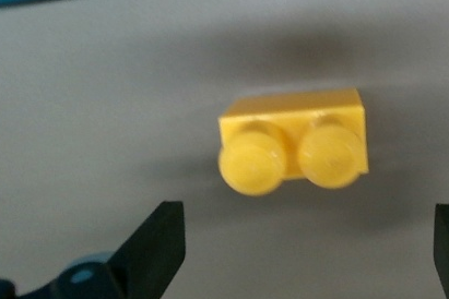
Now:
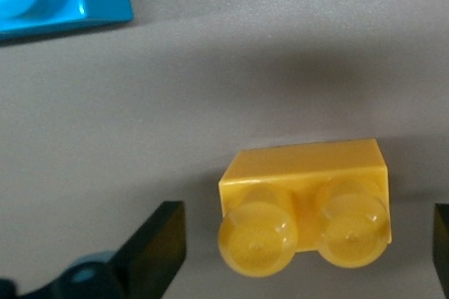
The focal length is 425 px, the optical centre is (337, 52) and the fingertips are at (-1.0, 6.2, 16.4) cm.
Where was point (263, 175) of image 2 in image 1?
[258, 114]
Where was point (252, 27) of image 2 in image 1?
out of view
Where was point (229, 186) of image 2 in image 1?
[228, 122]
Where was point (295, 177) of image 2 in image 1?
[285, 116]
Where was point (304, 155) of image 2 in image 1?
[294, 101]
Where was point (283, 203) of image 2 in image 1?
[274, 134]
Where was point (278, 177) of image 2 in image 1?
[270, 116]
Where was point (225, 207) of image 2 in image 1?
[224, 138]
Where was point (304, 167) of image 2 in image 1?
[293, 109]
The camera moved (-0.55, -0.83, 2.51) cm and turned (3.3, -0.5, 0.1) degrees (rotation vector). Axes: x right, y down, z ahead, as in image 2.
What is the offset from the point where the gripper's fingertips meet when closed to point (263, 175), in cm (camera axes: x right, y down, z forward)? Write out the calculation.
Same point in image 1: (258, 114)
Lens distortion: small
Corrected for the turn = (258, 114) rotated by (-3.3, 0.5, -0.1) degrees = (261, 139)
Shift in y = 139 - 175 = -36 px
Pixels from centre = 139 - 52 = 87 px
Depth = (focal length · move down - pixels from centre · move ahead) / shift = (425 · (-0.83) - 87 · 2.51) / (-36) = (-352.75 - 218.37) / (-36) = -571.12 / (-36) = 15.9 cm
Right of the camera = (x - centre x) · depth / focal length = (263 - 337) · 15.9 / 425 = -2.8 cm
Down from the camera = (y - centre y) · depth / focal length = (175 - 52) · 15.9 / 425 = 4.6 cm
From the fingertips = (right, down, depth) - fingertips = (-2.8, 4.6, 15.9) - (-1.0, 6.2, 16.4) = (-1.8, -1.6, -0.5) cm
Would the fingertips close on that exact spot? maybe
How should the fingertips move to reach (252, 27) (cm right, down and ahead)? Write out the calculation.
Same point in image 1: out of view, so can't triangulate
Depth ≈ 18.4 cm
Right of the camera = (x - centre x) · depth / focal length = (252 - 337) · 18.4 / 425 = -3.7 cm
Down from the camera = (y - centre y) · depth / focal length = (27 - 52) · 18.4 / 425 = -1.1 cm
From the fingertips = (right, down, depth) - fingertips = (-3.7, -1.1, 18.4) - (-1.0, 6.2, 16.4) = (-2.7, -7.3, 2.0) cm
Would the fingertips close on that exact spot? no
